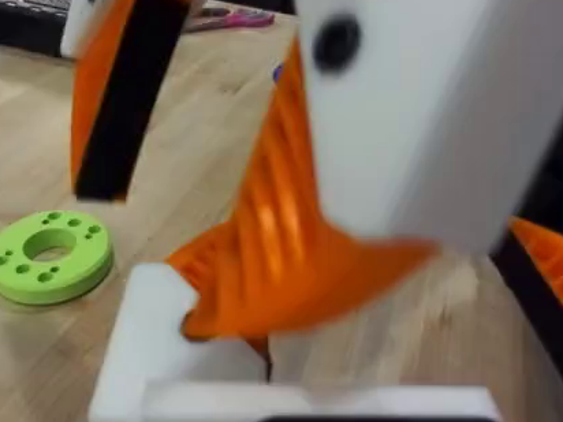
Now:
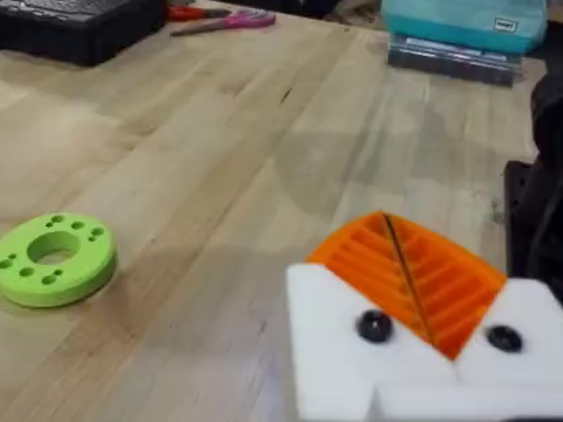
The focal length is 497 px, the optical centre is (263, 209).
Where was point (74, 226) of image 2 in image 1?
[70, 223]
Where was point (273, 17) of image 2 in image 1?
[272, 16]
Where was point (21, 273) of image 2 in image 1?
[17, 270]
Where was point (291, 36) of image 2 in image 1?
[289, 35]
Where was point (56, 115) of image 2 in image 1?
[53, 112]
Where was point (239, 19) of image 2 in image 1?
[238, 18]
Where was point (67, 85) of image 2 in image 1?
[64, 82]
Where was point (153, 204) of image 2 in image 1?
[150, 202]
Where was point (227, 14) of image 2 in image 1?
[226, 13]
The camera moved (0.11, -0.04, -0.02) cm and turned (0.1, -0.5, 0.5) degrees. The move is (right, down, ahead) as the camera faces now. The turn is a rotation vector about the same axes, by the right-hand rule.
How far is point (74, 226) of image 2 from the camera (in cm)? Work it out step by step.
Same point in image 1: (70, 223)
Lens distortion: small
Without the rotation = (70, 223) rotated by (-0.1, 0.5, -0.5) degrees = (75, 225)
Parallax in x = 75 - 74 = 1 px, too small to triangulate
Estimated depth ~ 40.3 cm
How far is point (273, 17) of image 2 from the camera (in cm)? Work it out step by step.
Same point in image 1: (272, 16)
Lens distortion: small
Without the rotation = (272, 16) rotated by (-0.1, 0.5, -0.5) degrees = (275, 17)
Parallax in x = 275 - 273 = 2 px, too small to triangulate
Estimated depth ~ 88.8 cm
